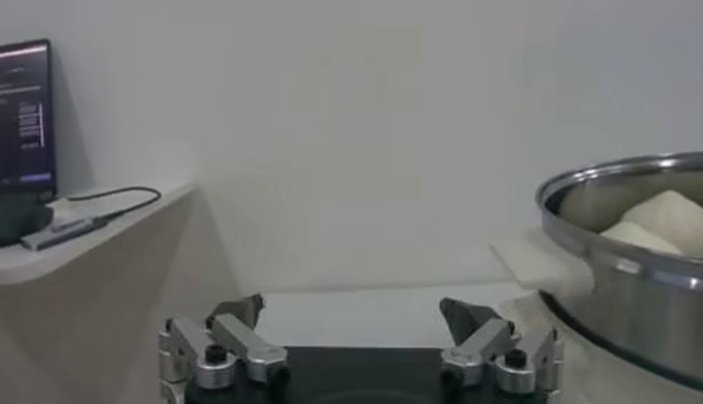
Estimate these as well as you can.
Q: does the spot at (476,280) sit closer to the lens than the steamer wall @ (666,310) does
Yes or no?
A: No
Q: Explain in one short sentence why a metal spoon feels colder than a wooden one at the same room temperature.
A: Metal conducts heat away from your hand faster than wood does.
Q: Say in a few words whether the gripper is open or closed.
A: The gripper is open.
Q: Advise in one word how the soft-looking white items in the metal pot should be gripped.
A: Gently
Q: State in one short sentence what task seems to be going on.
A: The robot seems to be handling food in a metal steamer or pot.
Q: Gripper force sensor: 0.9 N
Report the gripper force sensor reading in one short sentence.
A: The gripper force sensor reads 0.9 N.
